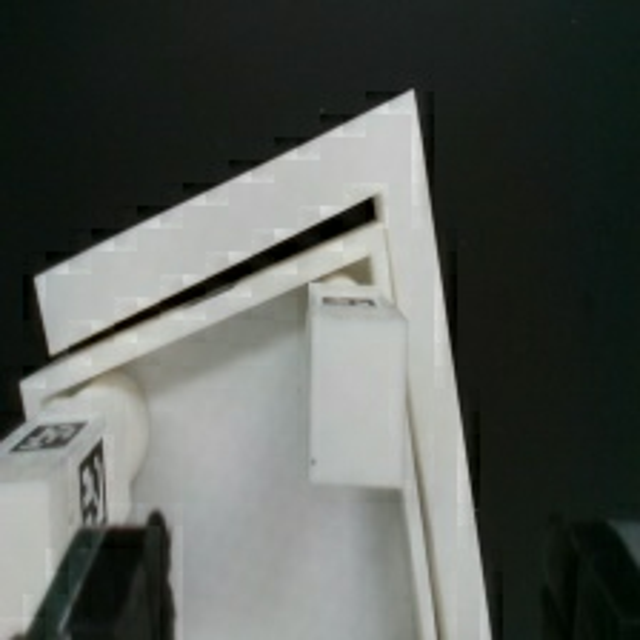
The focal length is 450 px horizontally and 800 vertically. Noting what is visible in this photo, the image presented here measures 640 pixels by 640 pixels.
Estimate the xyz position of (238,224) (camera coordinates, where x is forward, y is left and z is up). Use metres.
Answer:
(0.198, 0.038, 0.022)

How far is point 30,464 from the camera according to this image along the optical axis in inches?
5.89

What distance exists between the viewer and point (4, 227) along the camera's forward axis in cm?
22.1

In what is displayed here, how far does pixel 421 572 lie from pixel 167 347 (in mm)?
138

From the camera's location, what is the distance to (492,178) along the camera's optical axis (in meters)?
0.229

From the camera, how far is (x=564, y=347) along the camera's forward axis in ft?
0.777

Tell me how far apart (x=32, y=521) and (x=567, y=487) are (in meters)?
0.242

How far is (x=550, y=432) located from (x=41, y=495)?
9.04 inches

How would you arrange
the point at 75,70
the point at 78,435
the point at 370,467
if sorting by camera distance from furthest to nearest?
the point at 75,70, the point at 78,435, the point at 370,467

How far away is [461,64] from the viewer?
0.738 feet

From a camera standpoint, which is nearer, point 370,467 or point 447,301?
point 370,467

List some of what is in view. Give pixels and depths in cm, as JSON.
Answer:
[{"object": "tagged leg", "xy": [52, 472], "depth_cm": 14.5}, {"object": "slab", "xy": [258, 430], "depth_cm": 23.1}]

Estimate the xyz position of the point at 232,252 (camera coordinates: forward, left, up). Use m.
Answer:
(0.199, 0.041, 0.015)

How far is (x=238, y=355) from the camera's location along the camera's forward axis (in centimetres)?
22.8

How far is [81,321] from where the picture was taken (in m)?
0.199

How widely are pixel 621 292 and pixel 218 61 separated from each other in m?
0.217

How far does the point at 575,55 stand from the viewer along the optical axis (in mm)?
227

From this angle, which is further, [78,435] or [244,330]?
[244,330]
